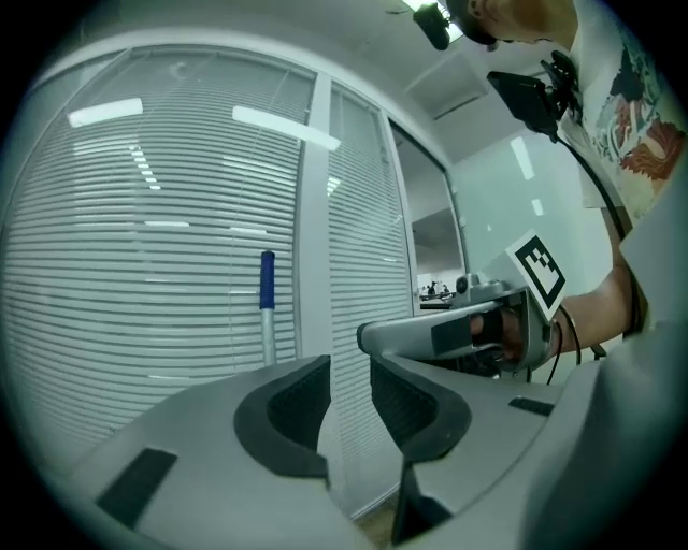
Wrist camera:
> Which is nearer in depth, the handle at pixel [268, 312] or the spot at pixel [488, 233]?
The handle at pixel [268, 312]
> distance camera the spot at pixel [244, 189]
365 millimetres
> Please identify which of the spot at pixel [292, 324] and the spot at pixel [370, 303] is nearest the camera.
The spot at pixel [292, 324]
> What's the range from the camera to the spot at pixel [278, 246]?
402 millimetres
